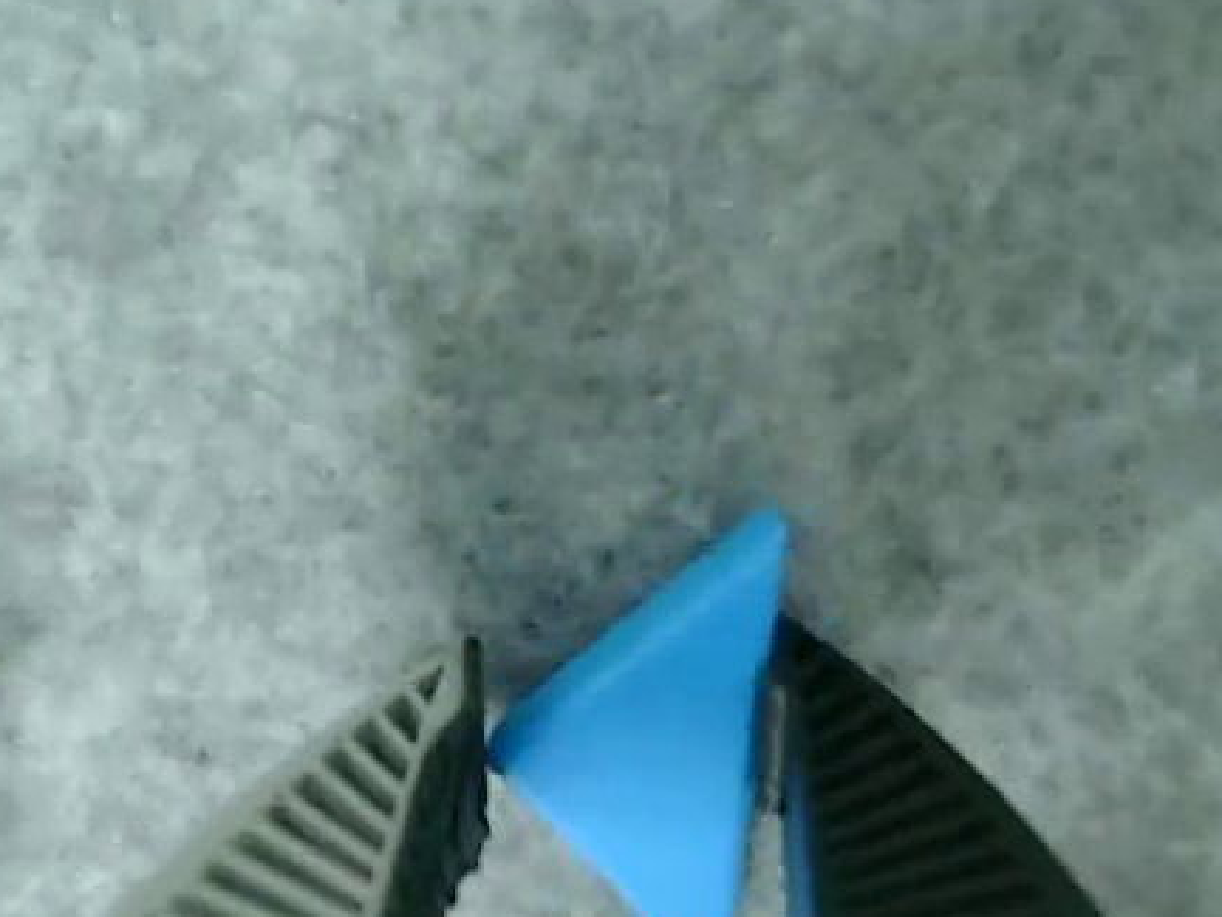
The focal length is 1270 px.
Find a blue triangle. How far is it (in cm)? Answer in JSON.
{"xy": [660, 748], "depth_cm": 11.8}
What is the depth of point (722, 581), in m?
0.11
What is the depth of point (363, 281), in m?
0.11
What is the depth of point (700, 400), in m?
0.11
